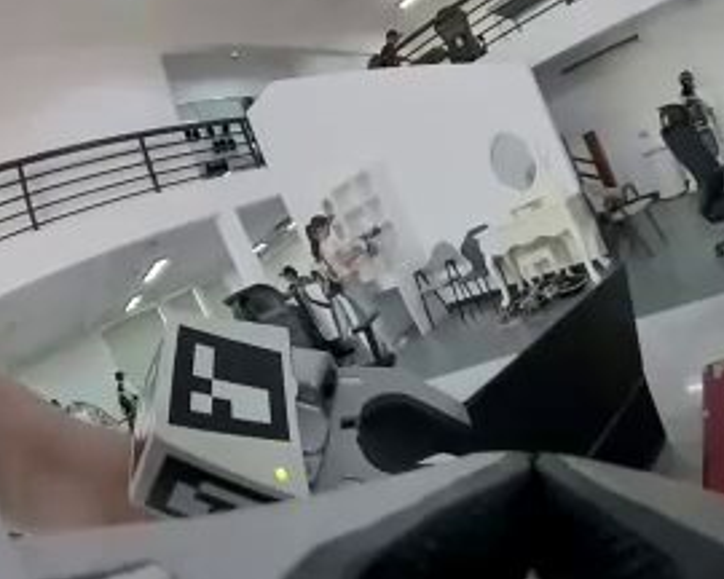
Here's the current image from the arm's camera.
Q1. Along the viewing direction, how far away is the surface at (x=644, y=304)? (Unit: m) Reply in plain English.
A1. 2.18 m or so.

Q2. What is the distance between the camera and the surface at (x=197, y=443)? (Unit: m) Reply in plain English.
A2. Somewhere near 0.16 m.

Q3. What's the range from the camera to the surface at (x=446, y=363)? (Unit: m) Reply in plain English.
A3. It's about 3.27 m away.

